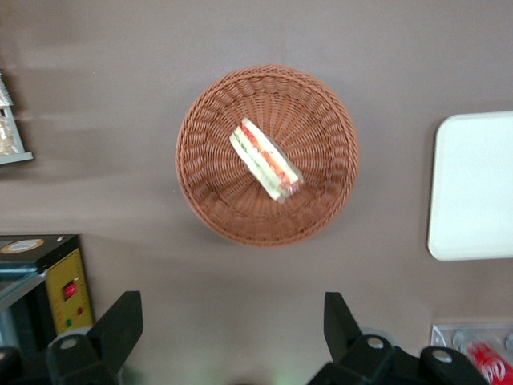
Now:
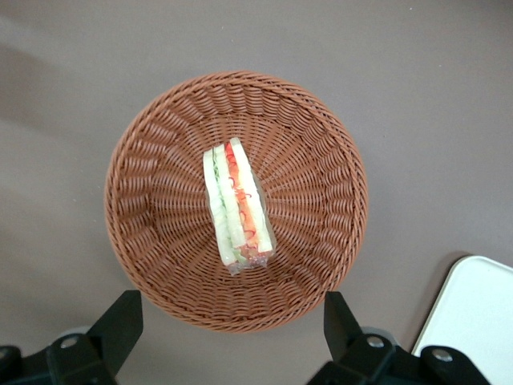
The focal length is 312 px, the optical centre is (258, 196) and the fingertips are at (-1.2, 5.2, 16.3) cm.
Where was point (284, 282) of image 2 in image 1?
[320, 197]
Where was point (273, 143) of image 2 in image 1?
[271, 109]
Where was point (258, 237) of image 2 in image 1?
[287, 175]
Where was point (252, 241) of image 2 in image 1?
[285, 179]
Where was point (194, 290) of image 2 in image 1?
[264, 227]
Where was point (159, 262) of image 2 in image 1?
[234, 220]
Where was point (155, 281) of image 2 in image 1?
[237, 231]
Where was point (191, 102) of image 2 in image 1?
[206, 109]
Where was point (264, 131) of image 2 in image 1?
[261, 103]
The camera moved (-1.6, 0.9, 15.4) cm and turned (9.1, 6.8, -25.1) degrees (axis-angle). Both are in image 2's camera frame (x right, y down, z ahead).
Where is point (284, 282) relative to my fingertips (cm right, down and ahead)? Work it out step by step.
Match in image 1: (320, 197)
Lens distortion: small, but the shift is too small to rely on once the turn is undone
Estimated depth ~ 38.9 cm
Right of the camera = (x - centre x) * depth / focal length = (284 - 258) * 38.9 / 312 = 3.2 cm
Down from the camera = (y - centre y) * depth / focal length = (282 - 196) * 38.9 / 312 = 10.7 cm
Offset = (right, down, depth) - fingertips = (3.2, 10.7, 38.9) - (-1.2, 5.2, 16.3) = (4.4, 5.5, 22.6) cm
Between the fingers? no
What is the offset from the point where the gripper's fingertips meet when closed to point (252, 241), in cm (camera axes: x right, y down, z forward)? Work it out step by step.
Match in image 1: (285, 179)
Lens distortion: small, but the shift is too small to rely on once the turn is undone
Estimated depth ~ 27.6 cm
Right of the camera = (x - centre x) * depth / focal length = (252 - 258) * 27.6 / 312 = -0.5 cm
Down from the camera = (y - centre y) * depth / focal length = (241 - 196) * 27.6 / 312 = 4.0 cm
Offset = (right, down, depth) - fingertips = (-0.5, 4.0, 27.6) - (-1.2, 5.2, 16.3) = (0.7, -1.2, 11.3) cm
Between the fingers? no
